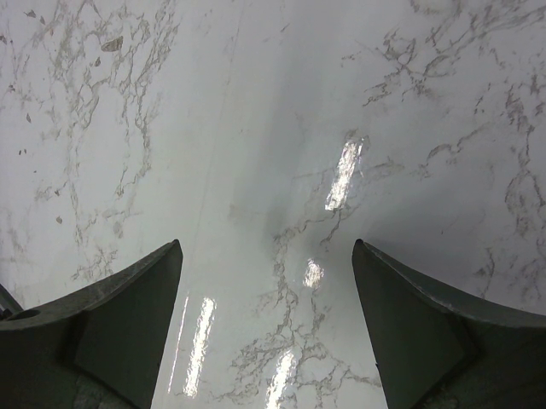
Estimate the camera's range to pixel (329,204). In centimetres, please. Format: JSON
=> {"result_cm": 15.9}
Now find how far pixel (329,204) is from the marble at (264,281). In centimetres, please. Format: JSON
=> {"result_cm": 5.9}
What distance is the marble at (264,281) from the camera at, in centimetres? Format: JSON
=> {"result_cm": 18.4}
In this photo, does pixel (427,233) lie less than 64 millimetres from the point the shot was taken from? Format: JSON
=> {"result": false}
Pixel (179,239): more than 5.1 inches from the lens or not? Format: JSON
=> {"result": true}
